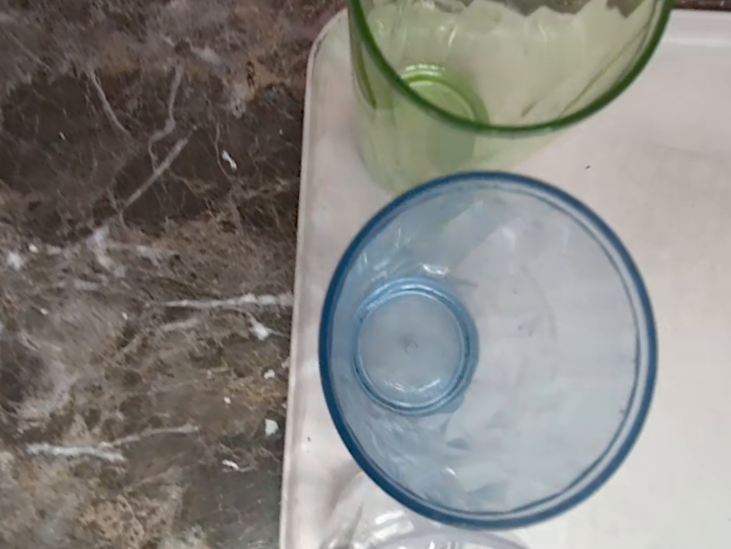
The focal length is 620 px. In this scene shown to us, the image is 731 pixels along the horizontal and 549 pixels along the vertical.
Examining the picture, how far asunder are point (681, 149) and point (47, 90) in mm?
308

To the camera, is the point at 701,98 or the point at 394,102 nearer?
the point at 394,102

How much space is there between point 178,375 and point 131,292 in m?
0.044

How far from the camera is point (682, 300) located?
0.307 m

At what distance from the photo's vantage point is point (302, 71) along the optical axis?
0.310 m

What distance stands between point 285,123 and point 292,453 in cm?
14.9

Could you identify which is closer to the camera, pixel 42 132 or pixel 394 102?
pixel 394 102

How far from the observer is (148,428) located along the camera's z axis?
0.287m

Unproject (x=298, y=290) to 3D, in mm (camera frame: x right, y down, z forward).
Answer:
(-34, 7, 293)

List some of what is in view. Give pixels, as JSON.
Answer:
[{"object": "blue glass", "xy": [486, 352]}]

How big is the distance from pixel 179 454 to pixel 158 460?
0.011 metres

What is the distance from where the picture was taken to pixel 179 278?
29.6 cm

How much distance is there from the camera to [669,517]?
297mm

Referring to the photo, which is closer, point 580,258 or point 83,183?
point 580,258

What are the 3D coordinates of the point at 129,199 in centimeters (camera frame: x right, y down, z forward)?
(-11.7, -3.4, 29.8)

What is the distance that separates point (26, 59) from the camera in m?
0.301

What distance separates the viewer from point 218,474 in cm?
28.8

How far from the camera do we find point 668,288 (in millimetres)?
308
